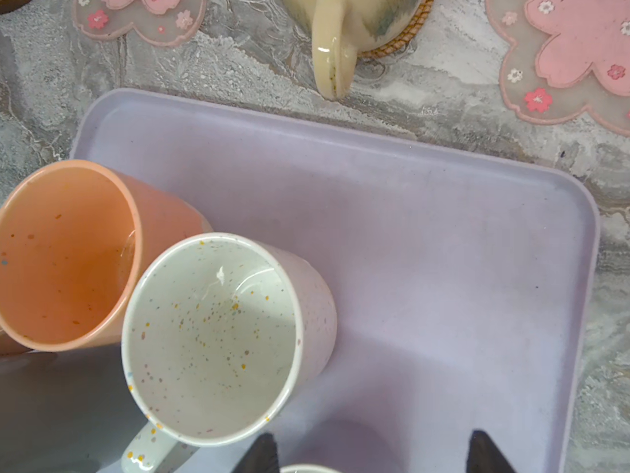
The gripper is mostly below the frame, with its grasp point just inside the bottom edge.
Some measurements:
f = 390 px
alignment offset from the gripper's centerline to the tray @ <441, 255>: Right 5 cm / down 4 cm
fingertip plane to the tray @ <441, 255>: 17 cm
